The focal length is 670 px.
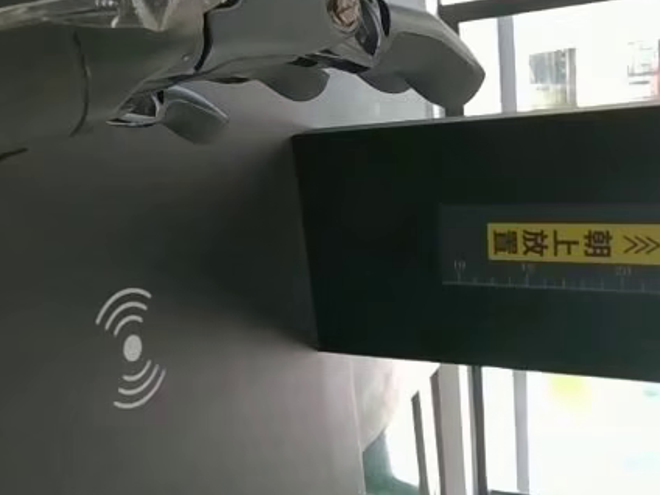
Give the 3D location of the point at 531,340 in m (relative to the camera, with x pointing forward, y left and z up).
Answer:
(0.391, -0.116, -0.054)

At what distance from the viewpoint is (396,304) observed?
421 mm

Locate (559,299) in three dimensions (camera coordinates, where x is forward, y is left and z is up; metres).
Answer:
(0.378, -0.128, -0.029)

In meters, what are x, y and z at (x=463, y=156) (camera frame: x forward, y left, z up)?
(0.381, -0.074, 0.051)

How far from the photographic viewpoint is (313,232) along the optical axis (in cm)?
43.4

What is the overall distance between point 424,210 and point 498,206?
0.044 metres

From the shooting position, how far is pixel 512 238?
14.96 inches

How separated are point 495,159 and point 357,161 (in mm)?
83

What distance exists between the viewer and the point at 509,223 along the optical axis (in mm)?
379

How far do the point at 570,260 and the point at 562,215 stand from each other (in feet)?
0.083

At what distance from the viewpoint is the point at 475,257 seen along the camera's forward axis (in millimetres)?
392

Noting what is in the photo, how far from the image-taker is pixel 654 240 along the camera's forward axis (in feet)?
1.143

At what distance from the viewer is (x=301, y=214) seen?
1.456 feet

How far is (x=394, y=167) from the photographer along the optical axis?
400 millimetres

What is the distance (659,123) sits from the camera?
33.5cm
